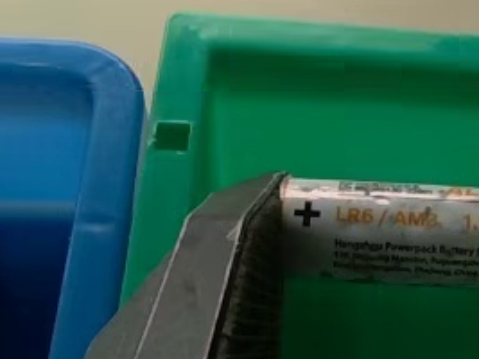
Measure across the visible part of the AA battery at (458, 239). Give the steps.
Physical size ≈ 1.3 cm
Edges: (456, 284), (461, 187)
Size in the image = √((461 - 456)² + (284 - 187)²) = 97 px
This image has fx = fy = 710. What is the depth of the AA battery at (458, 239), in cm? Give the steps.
Distance = focal length · physical size / size in the image = 710 · 1.3 / 97 = 9.5 cm
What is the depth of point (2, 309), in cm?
18.7
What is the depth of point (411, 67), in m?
0.162
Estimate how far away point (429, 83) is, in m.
0.164
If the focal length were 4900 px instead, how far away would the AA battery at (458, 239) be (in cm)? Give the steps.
Distance = focal length · physical size / size in the image = 4900 · 1.3 / 97 = 65.7 cm
